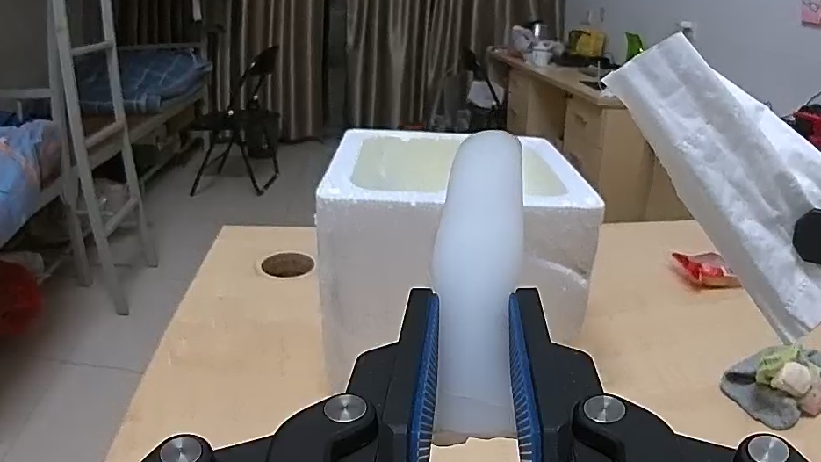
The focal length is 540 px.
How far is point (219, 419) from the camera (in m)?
0.317
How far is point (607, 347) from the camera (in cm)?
44.1
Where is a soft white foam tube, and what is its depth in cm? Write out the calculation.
Pixel: (478, 244)
Edge pixels: (433, 287), (515, 287)
Size in the image = 515 − 433 = 82 px
Real size ≈ 1.9 cm
Distance = focal length × real size / size in the image = 540 × 1.9 / 82 = 12.5 cm
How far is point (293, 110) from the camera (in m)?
3.616
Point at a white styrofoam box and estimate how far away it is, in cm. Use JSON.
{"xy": [381, 192], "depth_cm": 31.6}
